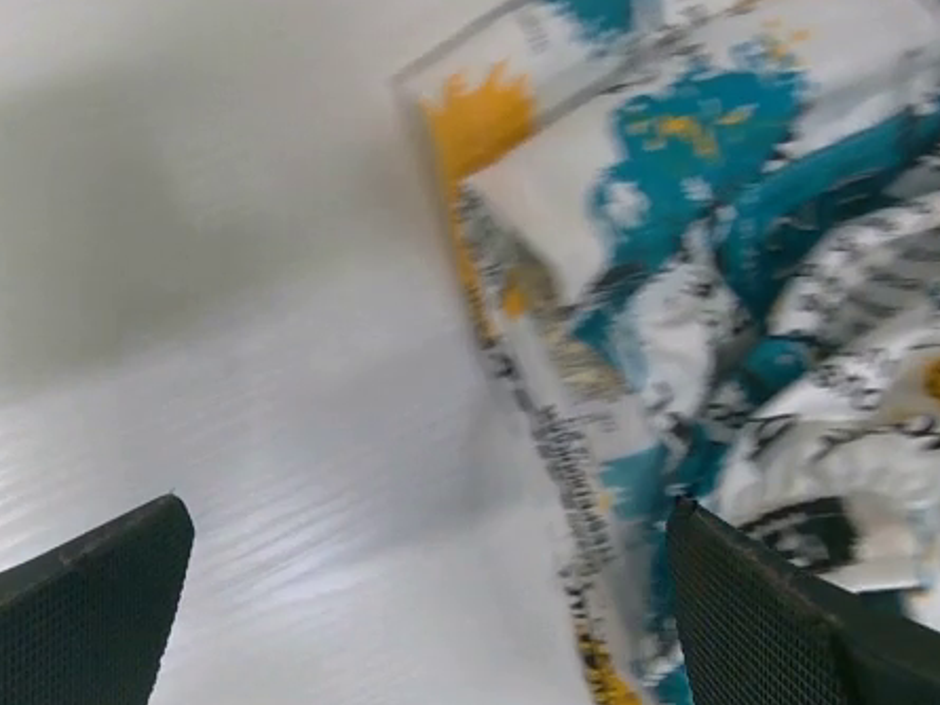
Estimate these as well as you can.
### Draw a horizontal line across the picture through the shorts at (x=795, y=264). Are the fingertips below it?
Yes.

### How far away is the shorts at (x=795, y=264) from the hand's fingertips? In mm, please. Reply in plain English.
The distance from the fingertips to the shorts at (x=795, y=264) is 120 mm.

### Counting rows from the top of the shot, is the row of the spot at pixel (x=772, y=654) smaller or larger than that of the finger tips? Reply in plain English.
The row number is larger for the spot at pixel (x=772, y=654).

